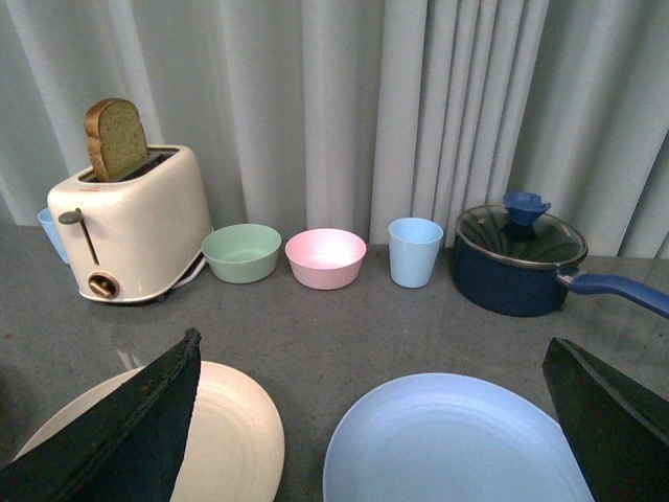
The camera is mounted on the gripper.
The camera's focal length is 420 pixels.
Operator: Compute the depth of the cream plate at column 226, row 438 in camera coordinates. (Unit: centimetres) No need to be exact. Leave out the unit. If it isn't there, say "not visible".
Robot: 38
Operator: depth from camera for the surface at column 553, row 289
(Unit: centimetres) No need to be exact. Leave out the unit.
Robot: 52
Operator: What is the depth value of the light blue plate at column 455, row 445 in centimetres? No need to be exact. Leave out the unit. If it isn't there, say "not visible".
Robot: 38
Operator: How far does the camera sit from the surface at column 405, row 423 in centimetres? No need to be exact. Leave out the unit.
Robot: 40
Operator: Locate the dark blue lidded pot and estimate the distance from the camera (centimetres). If it isn't there, say "not visible".
Robot: column 518, row 259, 50 centimeters
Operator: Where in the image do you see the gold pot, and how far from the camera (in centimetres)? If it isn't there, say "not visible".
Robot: not visible
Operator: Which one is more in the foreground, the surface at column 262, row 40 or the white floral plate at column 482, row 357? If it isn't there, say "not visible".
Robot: not visible
